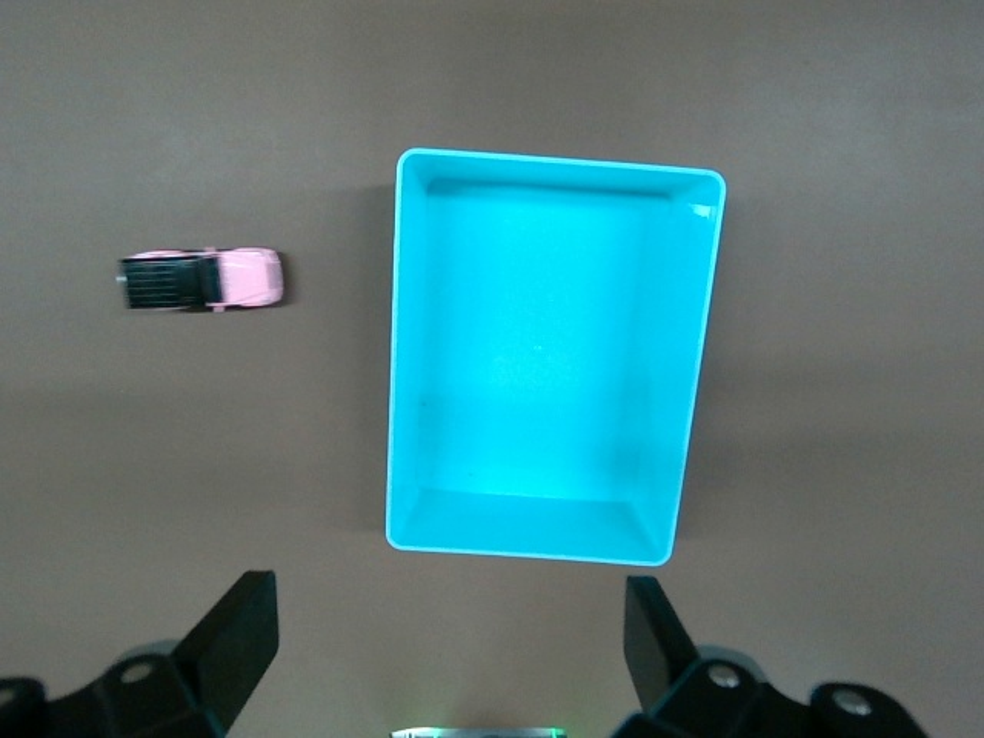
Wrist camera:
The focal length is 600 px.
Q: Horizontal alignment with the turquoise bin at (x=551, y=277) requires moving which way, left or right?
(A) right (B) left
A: (A)
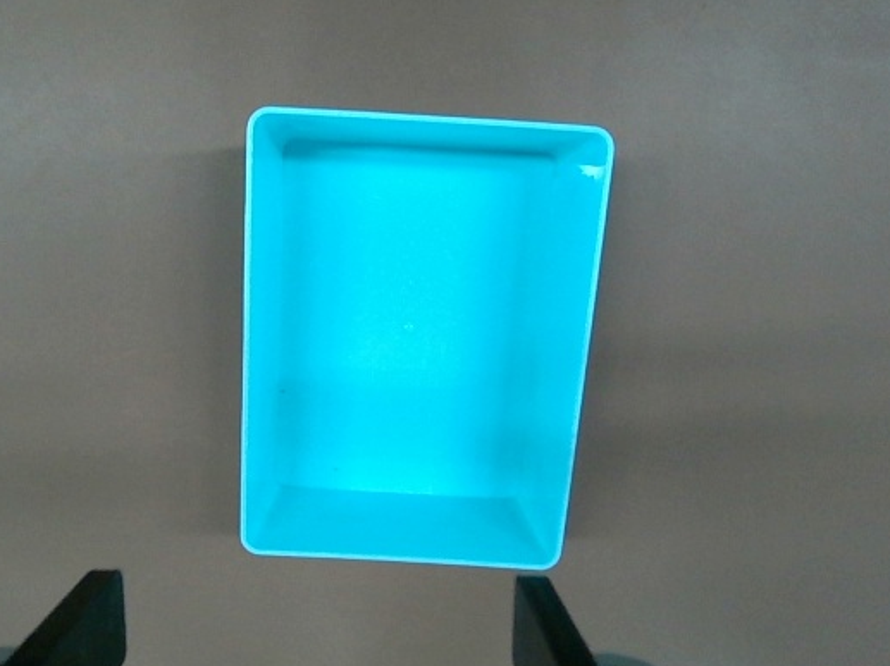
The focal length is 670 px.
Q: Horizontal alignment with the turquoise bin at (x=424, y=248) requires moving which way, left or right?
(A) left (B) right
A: (B)
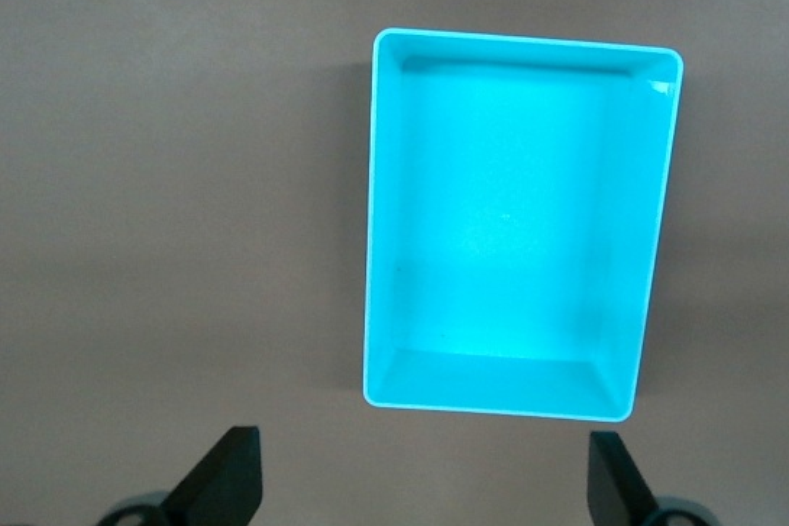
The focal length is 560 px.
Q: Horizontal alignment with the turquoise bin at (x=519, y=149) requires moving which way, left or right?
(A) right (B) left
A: (A)
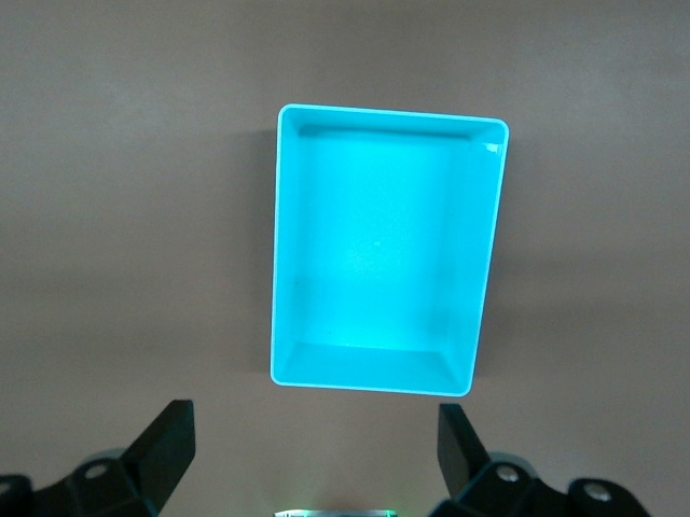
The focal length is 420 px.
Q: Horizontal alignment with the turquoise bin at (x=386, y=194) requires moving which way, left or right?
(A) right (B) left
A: (A)
